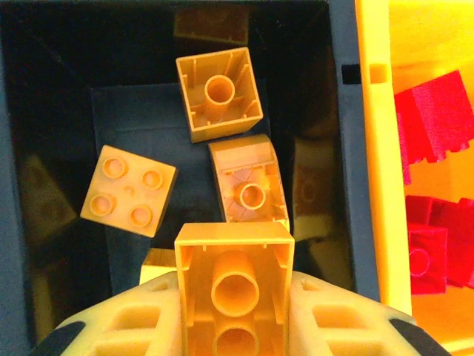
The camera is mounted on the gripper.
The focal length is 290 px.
how far away is the yellow lego at (127, 196) from the camera in this shot
1: 12.1 centimeters
2: 6.8 centimeters
Answer: 1
I'm about to grab the yellow lego at (127, 196). How wide is it?
1: 3.2 centimeters
2: 6.9 centimeters
Answer: 1
